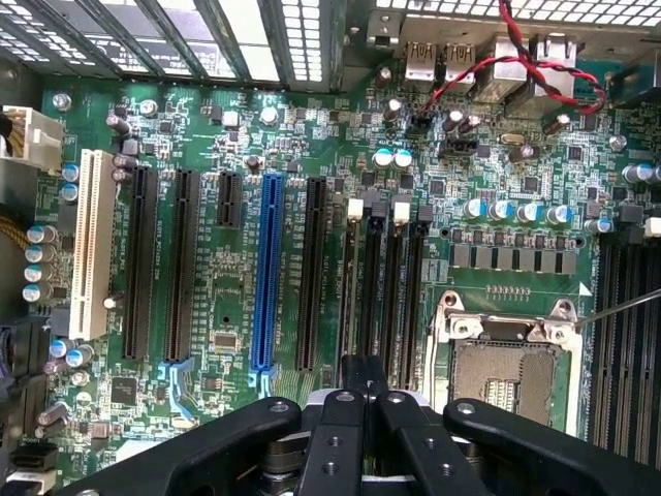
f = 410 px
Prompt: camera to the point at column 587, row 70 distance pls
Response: 18.8 cm

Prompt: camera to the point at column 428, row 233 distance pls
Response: 18.3 cm

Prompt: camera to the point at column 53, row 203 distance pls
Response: 19.5 cm

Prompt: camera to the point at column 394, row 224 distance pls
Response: 18.6 cm

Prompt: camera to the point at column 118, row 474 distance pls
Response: 7.5 cm

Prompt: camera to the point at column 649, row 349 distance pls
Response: 19.5 cm

